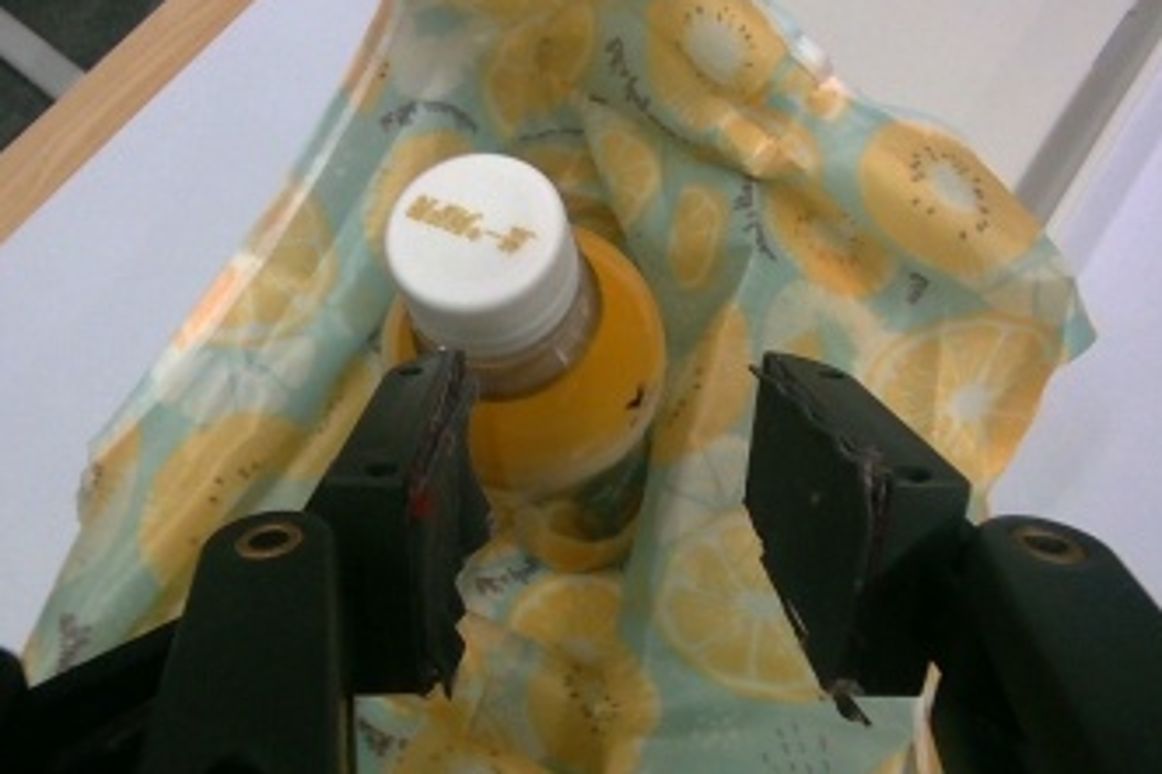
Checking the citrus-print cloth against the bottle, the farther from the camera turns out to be the citrus-print cloth.
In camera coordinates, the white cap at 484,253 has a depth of 4.6 inches.
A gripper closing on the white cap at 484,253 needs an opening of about 1.1 inches.
